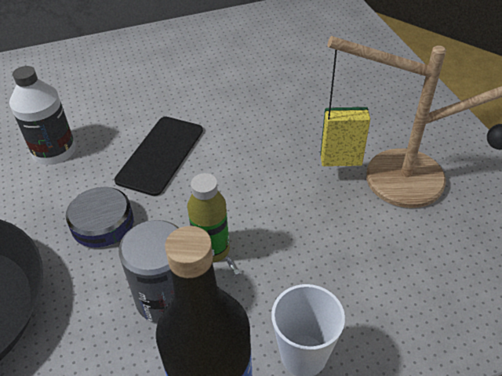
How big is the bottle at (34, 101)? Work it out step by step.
Physical size ≈ 15.3 cm
Endpoints: (20, 66), (59, 162)
Size in the image = sqrt((59 - 20)^2 + (162 - 66)^2) = 104 px
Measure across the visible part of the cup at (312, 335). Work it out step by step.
Physical size ≈ 9.6 cm
Endpoints: (300, 284), (321, 369)
Size in the image = sqrt((321 - 300)^2 + (369 - 284)^2) = 88 px
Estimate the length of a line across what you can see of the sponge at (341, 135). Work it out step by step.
Physical size ≈ 5.9 cm
Endpoints: (322, 134), (366, 138)
Size in the image = sqrt((366 - 322)^2 + (138 - 134)^2) = 44 px
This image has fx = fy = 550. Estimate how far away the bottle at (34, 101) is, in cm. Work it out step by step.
Distance from the camera = focal length * physical size / size in the image = 550 * 15.3 / 104 = 80.9 cm
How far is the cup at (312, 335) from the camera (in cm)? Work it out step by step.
Distance from the camera = focal length * physical size / size in the image = 550 * 9.6 / 88 = 60.0 cm
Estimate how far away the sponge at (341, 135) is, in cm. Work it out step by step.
Distance from the camera = focal length * physical size / size in the image = 550 * 5.9 / 44 = 73.8 cm
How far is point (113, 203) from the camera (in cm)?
74.1
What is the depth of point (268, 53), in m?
1.030
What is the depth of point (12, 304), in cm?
67.5
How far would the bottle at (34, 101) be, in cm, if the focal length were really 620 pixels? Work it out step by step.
Distance from the camera = focal length * physical size / size in the image = 620 * 15.3 / 104 = 91.2 cm
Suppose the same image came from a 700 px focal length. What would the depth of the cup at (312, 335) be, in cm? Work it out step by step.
Distance from the camera = focal length * physical size / size in the image = 700 * 9.6 / 88 = 76.4 cm
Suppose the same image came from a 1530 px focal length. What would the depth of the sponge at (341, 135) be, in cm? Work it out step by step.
Distance from the camera = focal length * physical size / size in the image = 1530 * 5.9 / 44 = 205.2 cm
